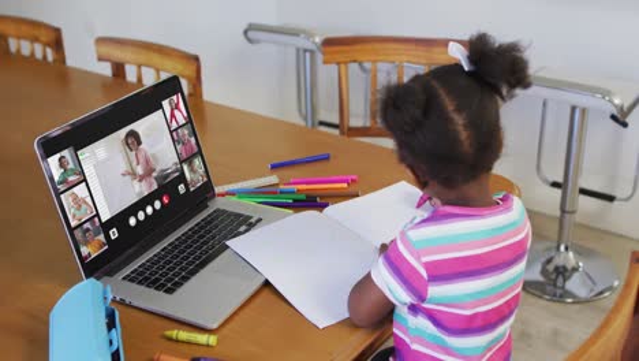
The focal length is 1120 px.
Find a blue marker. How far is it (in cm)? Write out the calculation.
Position in the image: (299, 160)
Opposite edges: (269, 166), (329, 155)
Span in pixels = sqrt((329 - 269)**2 + (166 - 155)**2) = 61 px
Physical span ~ 12.6 cm
Distance from the camera = focal length * physical span / span in pixels = 1120 * 12.6 / 61 = 231.3 cm
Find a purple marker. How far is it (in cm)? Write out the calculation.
Position in the image: (298, 204)
Opposite edges: (260, 203), (329, 204)
Span in pixels = sqrt((329 - 260)**2 + (204 - 203)**2) = 69 px
Physical span ~ 13.3 cm
Distance from the camera = focal length * physical span / span in pixels = 1120 * 13.3 / 69 = 215.9 cm
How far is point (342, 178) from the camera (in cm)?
222.4
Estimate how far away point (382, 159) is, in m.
2.333
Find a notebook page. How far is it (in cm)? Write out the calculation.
Position in the image: (309, 263)
Opposite edges: (245, 234), (354, 283)
Span in pixels = sqrt((354 - 245)**2 + (283 - 234)**2) = 120 px
Physical span ~ 20.7 cm
Distance from the camera = focal length * physical span / span in pixels = 1120 * 20.7 / 120 = 193.2 cm
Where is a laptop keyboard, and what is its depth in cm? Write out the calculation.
Position in the image: (191, 250)
Opposite edges: (139, 285), (247, 215)
Span in pixels = sqrt((247 - 139)**2 + (285 - 215)**2) = 129 px
Physical span ~ 22.5 cm
Distance from the camera = focal length * physical span / span in pixels = 1120 * 22.5 / 129 = 195.3 cm
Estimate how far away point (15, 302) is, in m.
1.878
